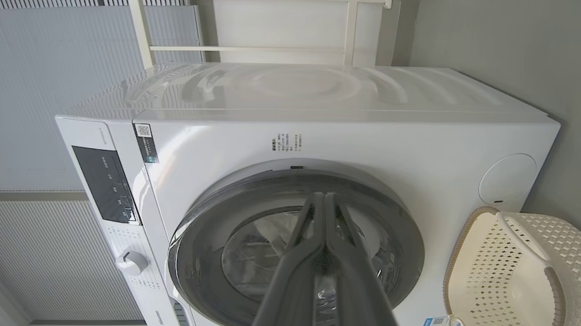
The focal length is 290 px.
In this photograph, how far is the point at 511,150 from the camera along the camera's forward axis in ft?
1.433

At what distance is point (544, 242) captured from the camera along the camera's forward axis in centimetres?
35.6

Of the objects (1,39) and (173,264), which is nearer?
(173,264)

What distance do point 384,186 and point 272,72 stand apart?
36.8cm

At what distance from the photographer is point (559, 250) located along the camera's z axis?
34.6cm

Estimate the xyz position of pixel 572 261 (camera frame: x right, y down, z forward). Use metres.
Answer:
(0.357, 0.127, 0.332)

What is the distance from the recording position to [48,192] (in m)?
1.465

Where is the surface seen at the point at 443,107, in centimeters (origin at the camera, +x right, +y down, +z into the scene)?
(26.0, -9.4, 46.9)

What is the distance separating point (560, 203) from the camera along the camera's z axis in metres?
0.434

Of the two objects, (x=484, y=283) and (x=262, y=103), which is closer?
(x=262, y=103)

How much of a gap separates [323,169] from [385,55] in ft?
2.599

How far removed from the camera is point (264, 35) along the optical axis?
1.106 m

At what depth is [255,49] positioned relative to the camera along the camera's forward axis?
1.118 m

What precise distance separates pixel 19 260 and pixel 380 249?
2.047m

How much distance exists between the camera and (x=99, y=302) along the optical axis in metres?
1.843

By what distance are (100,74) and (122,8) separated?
276mm

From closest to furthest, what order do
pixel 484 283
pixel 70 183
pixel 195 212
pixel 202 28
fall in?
pixel 195 212, pixel 484 283, pixel 202 28, pixel 70 183

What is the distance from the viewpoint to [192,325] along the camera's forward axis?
67.3 centimetres

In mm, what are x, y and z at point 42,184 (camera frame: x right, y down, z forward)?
(-1168, 101, 1445)

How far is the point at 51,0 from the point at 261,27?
0.754 meters

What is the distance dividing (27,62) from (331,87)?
128.2 centimetres

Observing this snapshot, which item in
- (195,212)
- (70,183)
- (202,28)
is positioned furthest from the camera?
(70,183)

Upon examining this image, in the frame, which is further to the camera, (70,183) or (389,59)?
(70,183)
